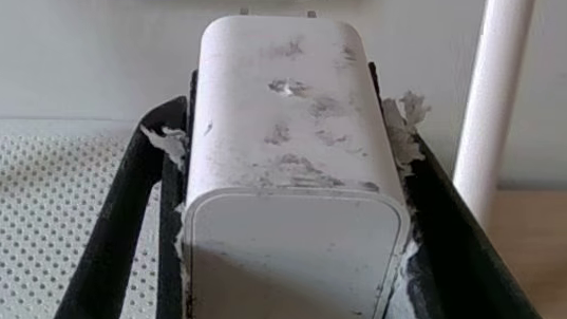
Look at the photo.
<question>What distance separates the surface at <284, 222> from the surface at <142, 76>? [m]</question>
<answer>about 0.203 metres</answer>
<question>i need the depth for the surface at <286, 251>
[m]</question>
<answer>about 0.091 metres</answer>
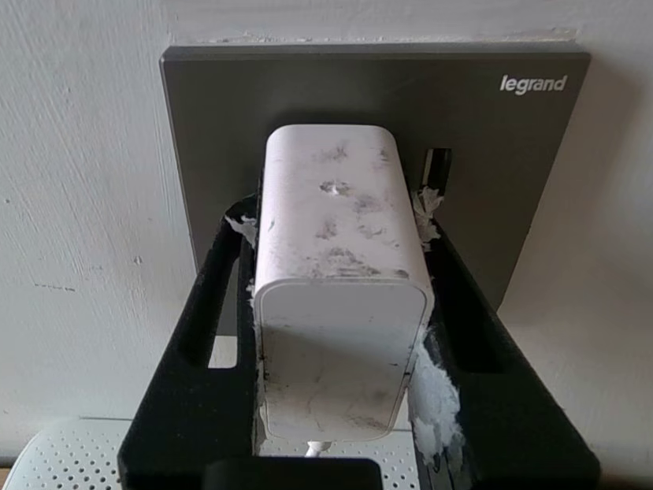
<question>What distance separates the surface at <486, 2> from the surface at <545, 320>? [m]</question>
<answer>about 0.097 metres</answer>
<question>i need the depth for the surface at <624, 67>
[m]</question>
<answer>about 0.113 metres</answer>
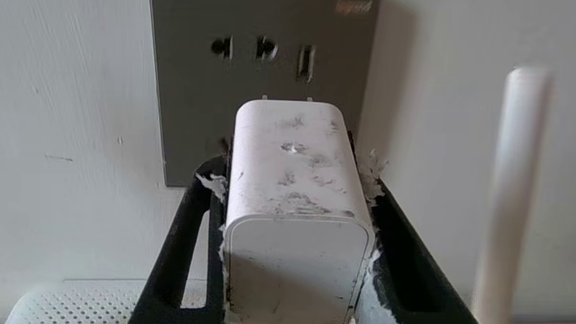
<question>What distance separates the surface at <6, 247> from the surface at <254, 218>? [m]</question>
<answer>about 0.191 metres</answer>
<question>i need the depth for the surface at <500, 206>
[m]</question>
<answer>about 0.233 metres</answer>
